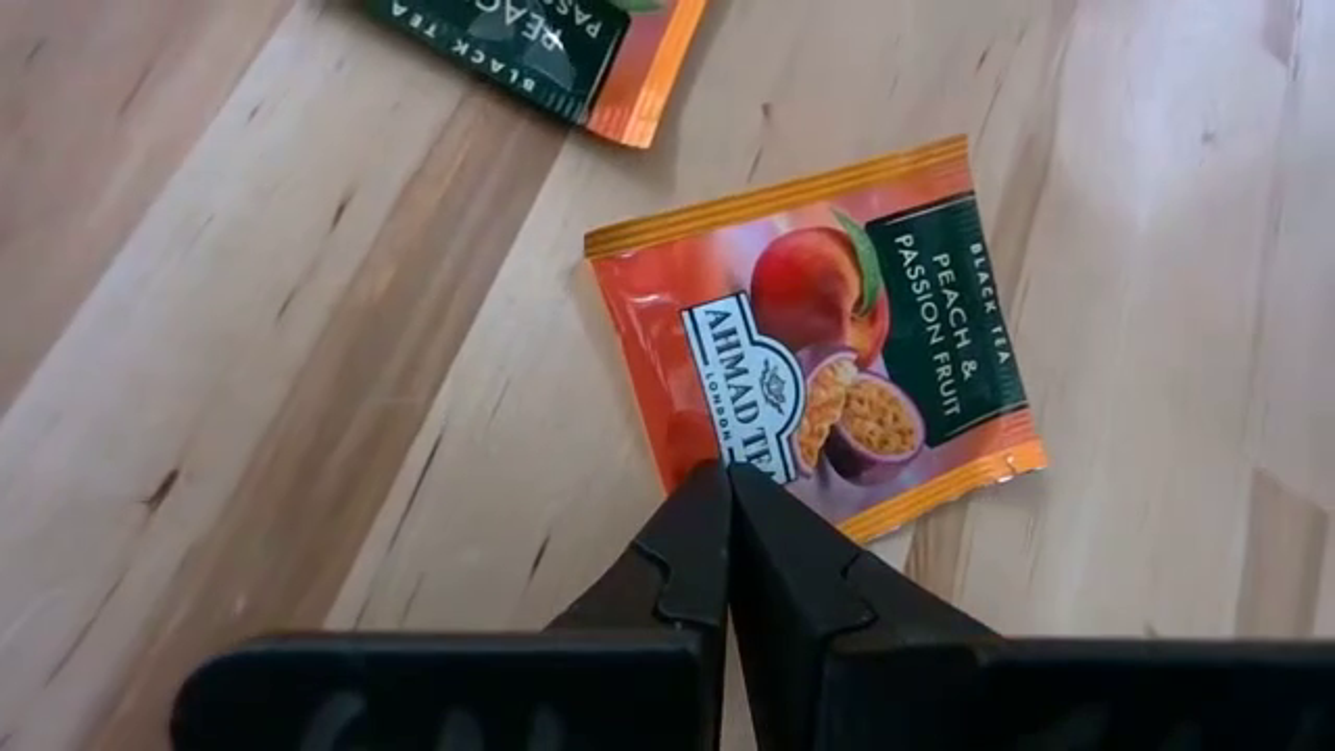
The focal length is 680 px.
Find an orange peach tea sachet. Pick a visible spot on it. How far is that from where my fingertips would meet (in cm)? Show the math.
Where the fingertips would meet: at (734, 499), depth ≈ 11.0 cm
Orange peach tea sachet: at (804, 303), depth ≈ 9.9 cm
Forward = object depth − fingertip depth = 9.9 − 11.0 = -1.1 cm
Right of the fingertips ≈ 0.9 cm
Down from the fingertips ≈ -3.1 cm
Total distance = √(forward² + right² + down²) = √((-1.1)² + 0.9² + (-3.1)²) = 3.4 cm
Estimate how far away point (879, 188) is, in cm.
10.3
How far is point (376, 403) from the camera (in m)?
0.075
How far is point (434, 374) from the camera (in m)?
0.078
